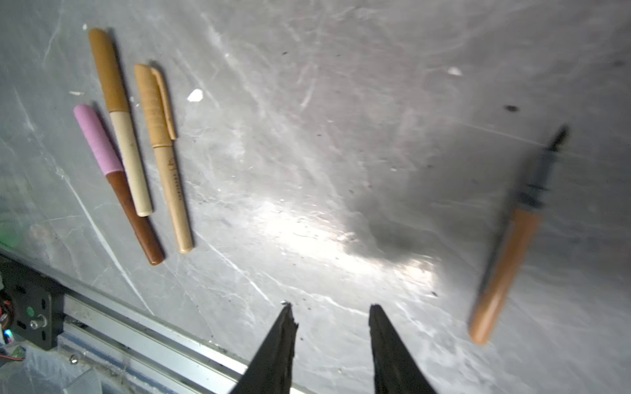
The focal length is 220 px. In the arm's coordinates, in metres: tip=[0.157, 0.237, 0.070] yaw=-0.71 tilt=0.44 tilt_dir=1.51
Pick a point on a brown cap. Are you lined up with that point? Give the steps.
Brown cap: at (104, 54)
Going straight down, the gripper lands at: (351, 257)
Offset right in the picture ≈ -0.191 m
Offset up in the picture ≈ 0.139 m
Picture right, in the arm's axes = (cos(yaw), sin(yaw)) = (cos(-0.71), sin(-0.71)) = (0.758, -0.652)
Picture up, in the arm's axes = (-sin(yaw), cos(yaw)) = (0.652, 0.758)
Move = offset right × picture right + offset up × picture up = -0.191 × (0.758, -0.652) + 0.139 × (0.652, 0.758) = (-0.054, 0.230) m
Target = tip + move = (0.157, 0.237) + (-0.054, 0.230) = (0.103, 0.467) m
Length of the move = √((-0.054)² + 0.230²) = 0.236 m
Lined up (within 0.02 m)? 0.236 ≥ 0.02, so no
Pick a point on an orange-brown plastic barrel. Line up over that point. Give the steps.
Orange-brown plastic barrel: at (526, 219)
Going straight down, the gripper lands at: (351, 257)
Offset right in the picture ≈ 0.095 m
Offset up in the picture ≈ 0.032 m
Picture right, in the arm's axes = (cos(yaw), sin(yaw)) = (cos(-0.71), sin(-0.71)) = (0.758, -0.652)
Picture up, in the arm's axes = (-sin(yaw), cos(yaw)) = (0.652, 0.758)
Move = offset right × picture right + offset up × picture up = 0.095 × (0.758, -0.652) + 0.032 × (0.652, 0.758) = (0.093, -0.038) m
Target = tip + move = (0.157, 0.237) + (0.093, -0.038) = (0.250, 0.199) m
Length of the move = √(0.093² + (-0.038)²) = 0.100 m
Lined up to begin with (within 0.02 m)? 0.100 ≥ 0.02, so no
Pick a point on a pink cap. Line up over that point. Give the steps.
Pink cap: at (86, 117)
Going straight down, the gripper lands at: (351, 257)
Offset right in the picture ≈ -0.219 m
Offset up in the picture ≈ 0.097 m
Picture right, in the arm's axes = (cos(yaw), sin(yaw)) = (cos(-0.71), sin(-0.71)) = (0.758, -0.652)
Picture up, in the arm's axes = (-sin(yaw), cos(yaw)) = (0.652, 0.758)
Move = offset right × picture right + offset up × picture up = -0.219 × (0.758, -0.652) + 0.097 × (0.652, 0.758) = (-0.103, 0.216) m
Target = tip + move = (0.157, 0.237) + (-0.103, 0.216) = (0.054, 0.453) m
Length of the move = √((-0.103)² + 0.216²) = 0.239 m
Lined up to begin with (within 0.02 m)? 0.239 ≥ 0.02, so no
